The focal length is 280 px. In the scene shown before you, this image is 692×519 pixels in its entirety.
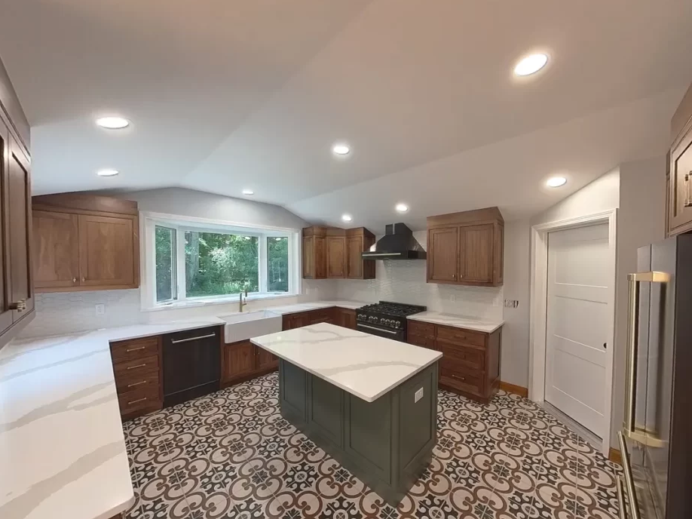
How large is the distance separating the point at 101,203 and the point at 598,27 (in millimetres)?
3886

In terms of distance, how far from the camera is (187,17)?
3.31ft

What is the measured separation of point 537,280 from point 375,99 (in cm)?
274

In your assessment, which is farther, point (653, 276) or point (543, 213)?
point (543, 213)

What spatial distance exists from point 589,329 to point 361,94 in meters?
2.99

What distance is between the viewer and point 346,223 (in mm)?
4941

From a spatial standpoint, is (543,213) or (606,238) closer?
(606,238)

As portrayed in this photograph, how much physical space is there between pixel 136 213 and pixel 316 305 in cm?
290

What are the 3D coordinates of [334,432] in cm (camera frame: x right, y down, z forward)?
(-9, 145, 229)

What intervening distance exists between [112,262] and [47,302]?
734 millimetres

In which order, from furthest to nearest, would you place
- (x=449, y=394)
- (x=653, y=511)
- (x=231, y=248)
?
(x=231, y=248) > (x=449, y=394) > (x=653, y=511)

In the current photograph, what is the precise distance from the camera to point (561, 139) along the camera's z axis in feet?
6.57

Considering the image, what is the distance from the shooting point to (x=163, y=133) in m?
1.90

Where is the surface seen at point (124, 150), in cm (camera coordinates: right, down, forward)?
(-153, -75, 203)

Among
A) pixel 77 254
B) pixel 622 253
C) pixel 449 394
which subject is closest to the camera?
pixel 622 253

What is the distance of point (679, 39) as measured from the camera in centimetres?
120

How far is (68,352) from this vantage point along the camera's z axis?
2.40 m

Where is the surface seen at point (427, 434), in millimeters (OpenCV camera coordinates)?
(664, 1409, 2181)

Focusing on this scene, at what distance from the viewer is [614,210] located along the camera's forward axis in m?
2.23

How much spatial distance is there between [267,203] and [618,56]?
421 cm

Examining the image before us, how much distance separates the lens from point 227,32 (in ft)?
3.64

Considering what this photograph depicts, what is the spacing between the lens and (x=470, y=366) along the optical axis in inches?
128

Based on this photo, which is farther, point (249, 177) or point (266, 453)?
point (249, 177)
